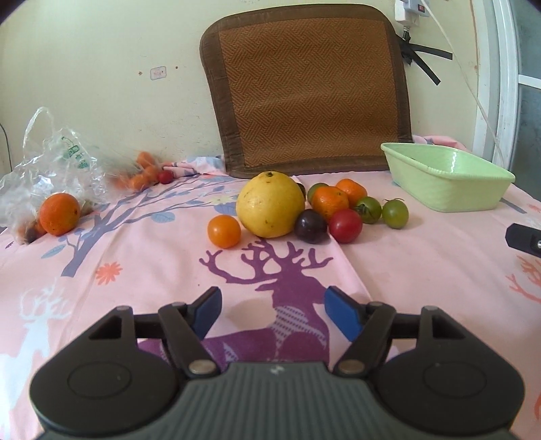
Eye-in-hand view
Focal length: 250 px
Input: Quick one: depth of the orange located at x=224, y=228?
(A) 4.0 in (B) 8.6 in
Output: (B)
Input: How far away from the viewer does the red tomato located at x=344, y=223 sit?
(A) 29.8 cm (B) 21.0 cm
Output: (B)
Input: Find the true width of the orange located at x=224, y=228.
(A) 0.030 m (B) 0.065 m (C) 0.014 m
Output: (A)
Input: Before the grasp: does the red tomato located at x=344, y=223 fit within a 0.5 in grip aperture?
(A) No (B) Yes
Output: (A)
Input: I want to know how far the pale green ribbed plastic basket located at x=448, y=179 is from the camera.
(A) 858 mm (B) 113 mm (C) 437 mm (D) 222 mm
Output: (D)
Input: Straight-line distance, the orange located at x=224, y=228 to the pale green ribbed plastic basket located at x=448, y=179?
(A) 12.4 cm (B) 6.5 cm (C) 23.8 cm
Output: (C)
